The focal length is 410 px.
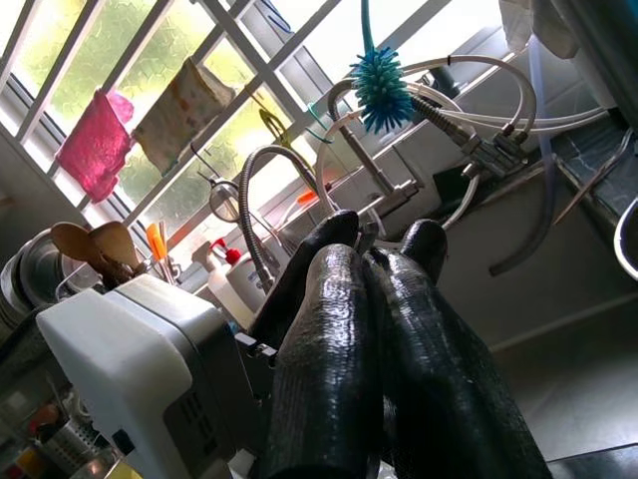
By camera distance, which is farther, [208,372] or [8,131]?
[8,131]

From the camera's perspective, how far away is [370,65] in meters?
0.428

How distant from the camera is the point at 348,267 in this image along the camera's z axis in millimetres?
82

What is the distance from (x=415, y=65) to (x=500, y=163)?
0.143 meters

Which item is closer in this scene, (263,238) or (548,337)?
(548,337)

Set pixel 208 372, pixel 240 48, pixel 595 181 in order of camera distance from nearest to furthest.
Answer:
pixel 208 372 < pixel 595 181 < pixel 240 48

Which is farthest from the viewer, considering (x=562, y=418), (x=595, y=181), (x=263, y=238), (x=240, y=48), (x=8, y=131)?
(x=8, y=131)

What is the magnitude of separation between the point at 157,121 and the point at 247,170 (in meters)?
0.304

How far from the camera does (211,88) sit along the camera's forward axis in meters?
0.692

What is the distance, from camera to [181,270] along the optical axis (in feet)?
2.940

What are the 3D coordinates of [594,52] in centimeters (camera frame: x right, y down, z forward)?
(22.0, -14.4, 31.2)

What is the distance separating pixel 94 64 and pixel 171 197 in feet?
1.021

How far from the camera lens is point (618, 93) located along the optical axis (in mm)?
317

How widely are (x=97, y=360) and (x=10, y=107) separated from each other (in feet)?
3.697

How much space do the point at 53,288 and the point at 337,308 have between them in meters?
0.899

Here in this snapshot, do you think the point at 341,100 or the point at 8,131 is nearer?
the point at 341,100

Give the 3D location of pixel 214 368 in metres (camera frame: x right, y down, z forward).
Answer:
(-0.024, 0.031, 0.092)

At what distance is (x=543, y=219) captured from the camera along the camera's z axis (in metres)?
0.525

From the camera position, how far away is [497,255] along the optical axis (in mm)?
566

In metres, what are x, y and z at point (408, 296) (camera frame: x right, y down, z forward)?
(0.016, 0.011, 0.071)

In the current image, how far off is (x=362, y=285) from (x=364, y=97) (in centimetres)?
39.2

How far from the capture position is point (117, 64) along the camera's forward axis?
0.763m

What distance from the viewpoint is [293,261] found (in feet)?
0.580
